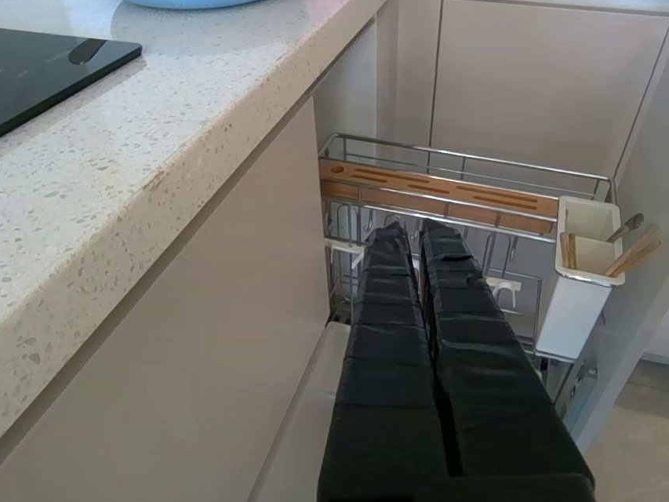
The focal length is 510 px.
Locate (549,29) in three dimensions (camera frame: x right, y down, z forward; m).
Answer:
(0.308, -0.317, 0.714)

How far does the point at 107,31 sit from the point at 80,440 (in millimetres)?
318

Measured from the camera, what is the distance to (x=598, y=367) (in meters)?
0.671

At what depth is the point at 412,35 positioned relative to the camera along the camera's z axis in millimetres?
771

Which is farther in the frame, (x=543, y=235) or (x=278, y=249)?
(x=543, y=235)

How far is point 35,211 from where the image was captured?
231 mm

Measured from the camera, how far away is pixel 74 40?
38.4cm

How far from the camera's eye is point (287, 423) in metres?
0.611

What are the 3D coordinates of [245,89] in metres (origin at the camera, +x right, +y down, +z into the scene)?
(-0.055, -0.101, 0.325)

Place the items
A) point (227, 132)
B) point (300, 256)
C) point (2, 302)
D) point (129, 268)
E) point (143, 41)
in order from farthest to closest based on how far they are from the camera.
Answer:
1. point (300, 256)
2. point (143, 41)
3. point (227, 132)
4. point (129, 268)
5. point (2, 302)

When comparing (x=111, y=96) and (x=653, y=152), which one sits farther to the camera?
(x=653, y=152)

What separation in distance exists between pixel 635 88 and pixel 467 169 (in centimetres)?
28.7

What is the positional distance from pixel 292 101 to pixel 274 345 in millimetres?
248

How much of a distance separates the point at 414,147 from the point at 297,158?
14.73 inches

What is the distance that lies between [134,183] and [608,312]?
62.3cm

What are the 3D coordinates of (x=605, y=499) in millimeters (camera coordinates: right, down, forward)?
(496, 454, 884)

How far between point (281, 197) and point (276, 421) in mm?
263

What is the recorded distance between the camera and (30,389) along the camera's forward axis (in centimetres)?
20.0

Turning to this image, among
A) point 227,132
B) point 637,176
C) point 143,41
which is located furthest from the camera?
point 637,176

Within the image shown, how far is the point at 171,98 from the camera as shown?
1.038 feet

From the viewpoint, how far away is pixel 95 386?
0.255m

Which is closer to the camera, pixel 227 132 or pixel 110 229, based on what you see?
pixel 110 229

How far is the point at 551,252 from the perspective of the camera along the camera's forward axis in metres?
0.673
